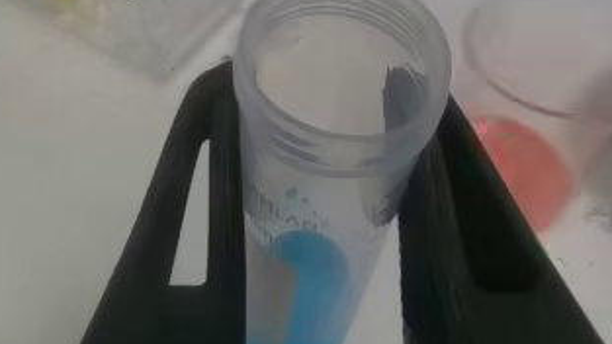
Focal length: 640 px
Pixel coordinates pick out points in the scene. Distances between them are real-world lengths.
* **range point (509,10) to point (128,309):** 40.3 cm
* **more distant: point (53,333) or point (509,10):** point (509,10)
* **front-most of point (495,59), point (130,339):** point (130,339)
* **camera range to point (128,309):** 7.7 cm
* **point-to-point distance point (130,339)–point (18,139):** 33.7 cm
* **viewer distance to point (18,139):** 37.1 cm
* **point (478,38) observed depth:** 41.3 cm
